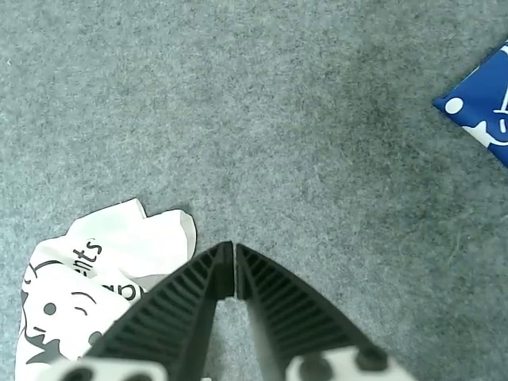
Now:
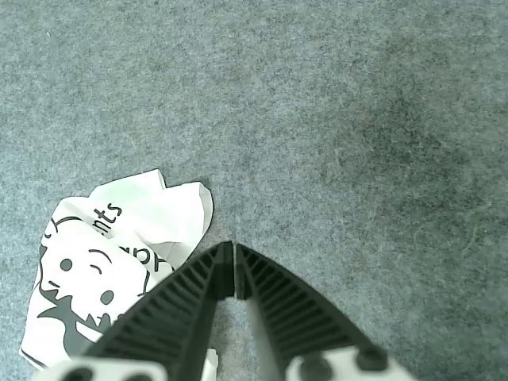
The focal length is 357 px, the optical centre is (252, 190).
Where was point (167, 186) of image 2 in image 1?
[147, 215]
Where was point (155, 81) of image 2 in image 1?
[125, 106]
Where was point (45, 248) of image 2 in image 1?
[26, 293]
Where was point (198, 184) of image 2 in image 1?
[179, 211]
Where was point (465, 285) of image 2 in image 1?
[452, 293]
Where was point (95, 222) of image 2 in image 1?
[76, 262]
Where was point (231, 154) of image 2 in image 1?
[210, 177]
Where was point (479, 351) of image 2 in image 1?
[470, 356]
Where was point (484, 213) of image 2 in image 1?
[466, 219]
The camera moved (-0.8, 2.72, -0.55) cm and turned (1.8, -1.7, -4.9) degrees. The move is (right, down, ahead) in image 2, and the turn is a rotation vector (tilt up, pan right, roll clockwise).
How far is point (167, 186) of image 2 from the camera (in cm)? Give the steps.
Match in image 1: (147, 215)
Lens distortion: small
With the camera's turn undone = (147, 215) rotated by (-1.8, 1.7, 4.9) degrees = (156, 217)
Disparity in y = 217 - 186 = 31 px
Pixels from centre = 217 - 190 = 27 px
Depth = (focal length * move down - pixels from centre * move ahead) / disparity = (357 * 2.72 - 27 * (-0.55)) / 31 = (971.04 - (-14.85)) / 31 = 985.89 / 31 = 31.8 cm
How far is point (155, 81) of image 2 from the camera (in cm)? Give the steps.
Match in image 1: (125, 106)
Lens distortion: small
With the camera's turn undone = (125, 106) rotated by (-1.8, 1.7, 4.9) degrees = (145, 109)
Disparity in y = 109 - 81 = 28 px
Pixels from centre = 109 - 190 = -81 px
Depth = (focal length * move down - pixels from centre * move ahead) / disparity = (357 * 2.72 - (-81) * (-0.55)) / 28 = (971.04 - 44.55) / 28 = 926.49 / 28 = 33.1 cm
